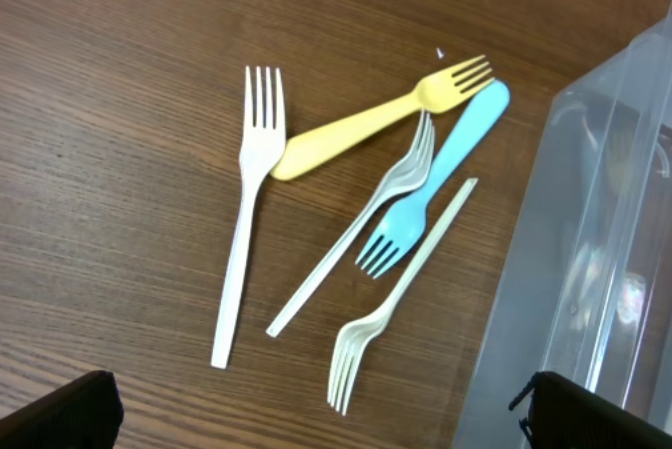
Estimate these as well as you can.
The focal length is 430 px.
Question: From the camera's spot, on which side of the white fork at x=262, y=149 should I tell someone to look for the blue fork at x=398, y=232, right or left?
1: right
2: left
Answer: 1

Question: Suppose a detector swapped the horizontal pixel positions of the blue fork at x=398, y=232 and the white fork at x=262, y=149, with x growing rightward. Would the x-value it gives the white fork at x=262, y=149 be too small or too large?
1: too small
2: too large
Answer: 2

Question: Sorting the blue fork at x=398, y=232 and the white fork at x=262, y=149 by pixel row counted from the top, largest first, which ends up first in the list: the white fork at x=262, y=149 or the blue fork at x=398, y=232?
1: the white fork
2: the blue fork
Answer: 2

